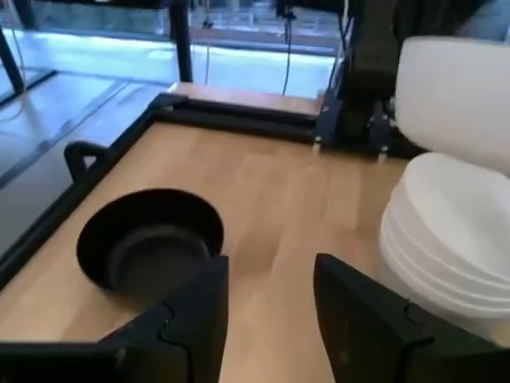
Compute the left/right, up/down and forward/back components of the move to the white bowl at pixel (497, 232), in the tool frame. Right 9.7 in; down 3.5 in; forward 9.4 in.
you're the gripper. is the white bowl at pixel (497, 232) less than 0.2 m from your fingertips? No.
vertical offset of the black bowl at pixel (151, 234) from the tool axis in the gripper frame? Down 5.4 in.
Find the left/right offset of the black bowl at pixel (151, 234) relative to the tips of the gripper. Left 4.8 in.
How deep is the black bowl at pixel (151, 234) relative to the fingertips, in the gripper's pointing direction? 13.3 in.
